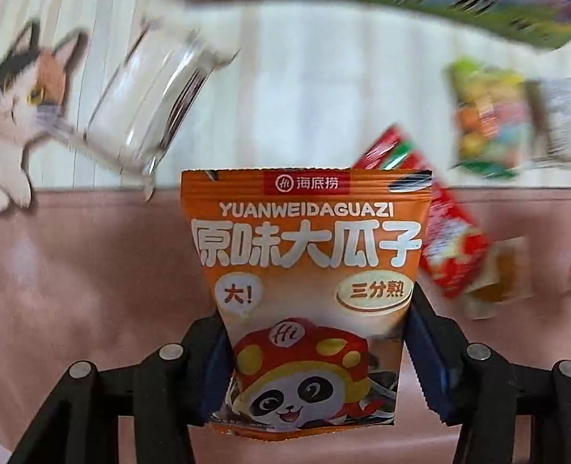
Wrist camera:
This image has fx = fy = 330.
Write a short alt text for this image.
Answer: Gripper at a panda-printed snack pouch
How far is the point at x=115, y=17 from me, looking through this camera? Give it in centimeters. Digits only.
Answer: 15.3
How far is the red packet at x=448, y=245 from the candy bag at x=490, y=118? Give it in centimeters. Digits only.
Answer: 9.2
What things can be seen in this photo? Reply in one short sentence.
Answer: An orange snack pouch, black gripper fingers, several small packets, a clear object and a cartoon animal figure are on a striped surface.
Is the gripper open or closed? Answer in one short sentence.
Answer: The gripper is partly open, with its fingers on either side of the pouch.
